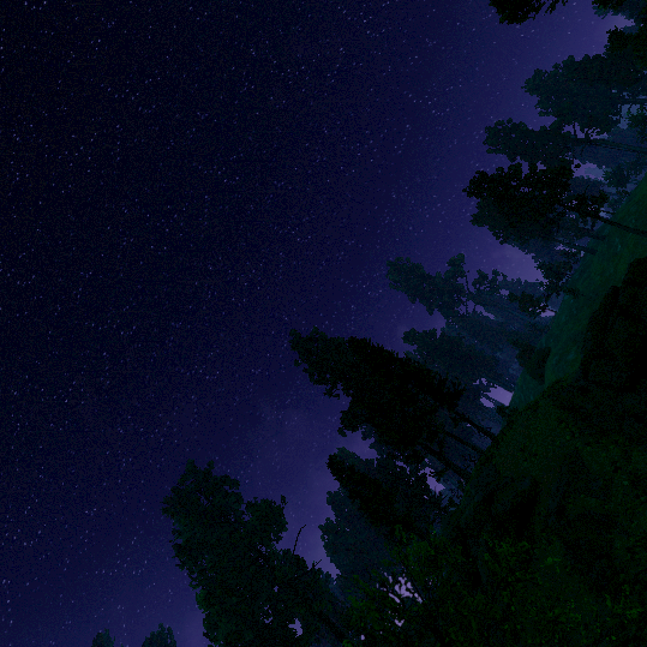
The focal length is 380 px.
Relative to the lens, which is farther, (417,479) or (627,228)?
(417,479)

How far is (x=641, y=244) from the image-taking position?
176 ft

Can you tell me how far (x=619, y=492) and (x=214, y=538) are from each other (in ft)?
233

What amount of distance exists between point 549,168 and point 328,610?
8177 centimetres

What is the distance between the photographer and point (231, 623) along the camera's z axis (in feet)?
215

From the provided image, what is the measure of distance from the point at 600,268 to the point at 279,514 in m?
70.9

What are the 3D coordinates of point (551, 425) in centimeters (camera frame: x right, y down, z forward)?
(1443, 643, 2530)

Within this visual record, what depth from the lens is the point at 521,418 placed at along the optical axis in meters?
28.6

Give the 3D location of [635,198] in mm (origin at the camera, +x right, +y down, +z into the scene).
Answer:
(49434, -19967, 62675)

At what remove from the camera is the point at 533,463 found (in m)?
25.0

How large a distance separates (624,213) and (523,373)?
34.4 meters

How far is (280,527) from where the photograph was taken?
74.1 metres

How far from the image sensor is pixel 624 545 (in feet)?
62.9

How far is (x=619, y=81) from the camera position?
76862 millimetres

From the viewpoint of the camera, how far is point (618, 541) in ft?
64.0

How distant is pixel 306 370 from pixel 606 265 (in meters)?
52.5

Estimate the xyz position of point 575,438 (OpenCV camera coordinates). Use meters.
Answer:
(14.66, 6.68, 23.33)

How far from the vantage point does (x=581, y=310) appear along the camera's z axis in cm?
6668

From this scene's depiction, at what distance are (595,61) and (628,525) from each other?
311 ft
